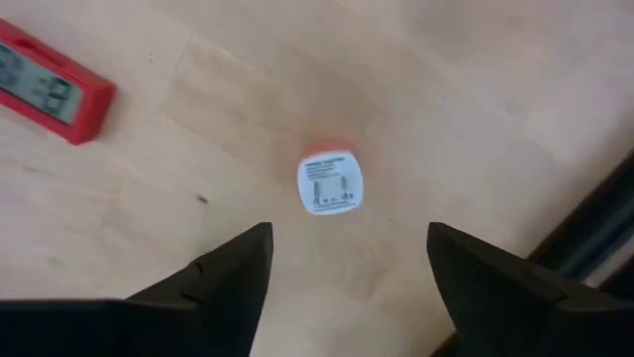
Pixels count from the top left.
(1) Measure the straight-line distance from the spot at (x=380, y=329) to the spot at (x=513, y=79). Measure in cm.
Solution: ~17.1 cm
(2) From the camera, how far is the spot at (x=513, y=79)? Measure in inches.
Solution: ~6.4 in
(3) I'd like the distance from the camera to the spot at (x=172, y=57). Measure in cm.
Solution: ~16.1 cm
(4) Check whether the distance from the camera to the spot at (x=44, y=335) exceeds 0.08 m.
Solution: no
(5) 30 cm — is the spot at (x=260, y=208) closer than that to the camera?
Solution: yes
